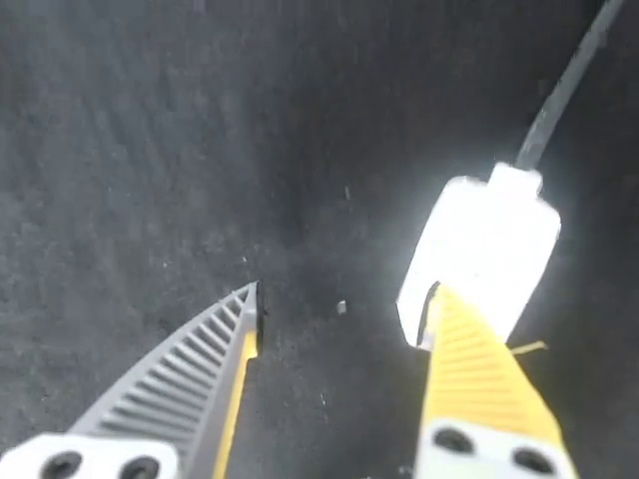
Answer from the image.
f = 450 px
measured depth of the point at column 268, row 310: 0.151 m.
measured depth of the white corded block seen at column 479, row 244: 0.128 m.
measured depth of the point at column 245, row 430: 0.172 m.
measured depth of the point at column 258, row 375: 0.162 m.
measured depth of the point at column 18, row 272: 0.142 m.
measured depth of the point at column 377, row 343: 0.158 m.
